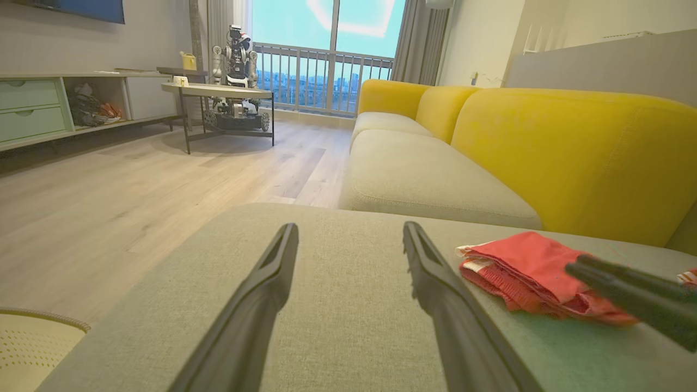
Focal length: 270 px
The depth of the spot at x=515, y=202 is 78cm.
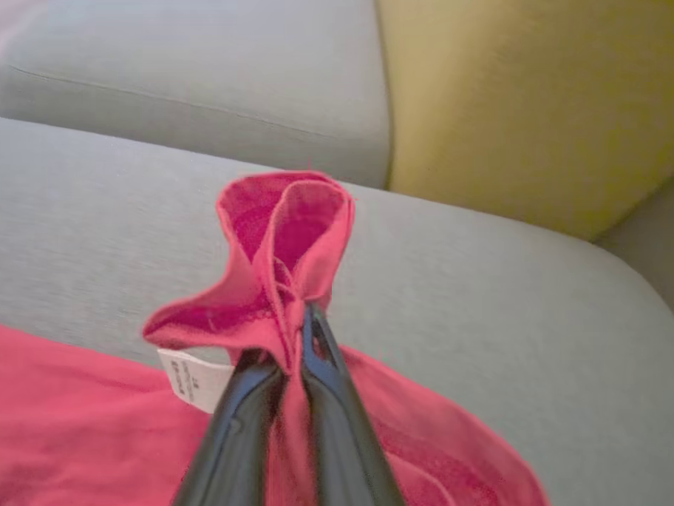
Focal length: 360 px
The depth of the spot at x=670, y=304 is 40cm.
